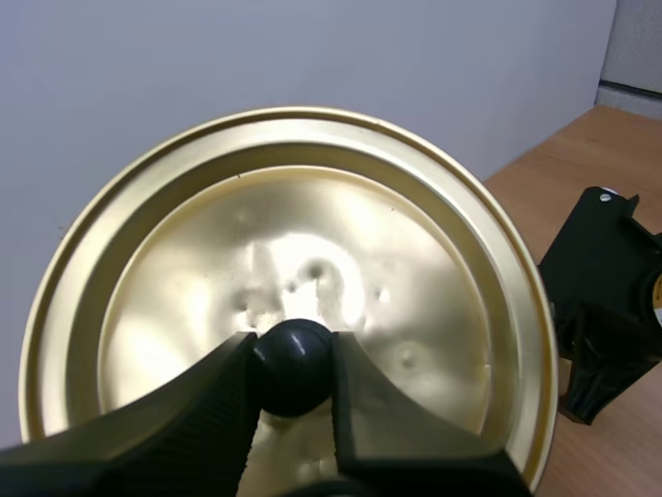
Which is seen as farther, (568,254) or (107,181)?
(107,181)

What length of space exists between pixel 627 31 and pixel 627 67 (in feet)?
0.166

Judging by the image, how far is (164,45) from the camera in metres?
0.296

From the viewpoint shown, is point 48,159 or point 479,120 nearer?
point 48,159

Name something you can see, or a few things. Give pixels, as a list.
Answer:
- lid [309,237]

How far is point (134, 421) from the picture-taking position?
68 mm

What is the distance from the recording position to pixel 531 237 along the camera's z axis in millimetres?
519

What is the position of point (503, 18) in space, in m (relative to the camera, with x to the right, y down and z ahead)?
(0.192, -0.268, 0.465)

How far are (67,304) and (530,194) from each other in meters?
0.577

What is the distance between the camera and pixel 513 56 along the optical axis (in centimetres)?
50.7

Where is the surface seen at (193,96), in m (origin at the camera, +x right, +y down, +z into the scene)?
(-0.118, -0.123, 0.327)

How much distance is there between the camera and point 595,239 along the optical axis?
0.257 meters

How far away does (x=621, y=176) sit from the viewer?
21.77 inches

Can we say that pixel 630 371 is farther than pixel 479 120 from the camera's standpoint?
No

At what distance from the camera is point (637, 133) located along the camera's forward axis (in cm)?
59.8

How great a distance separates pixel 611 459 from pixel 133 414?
0.409 meters

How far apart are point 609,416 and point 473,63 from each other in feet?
1.314

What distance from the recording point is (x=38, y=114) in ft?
0.902
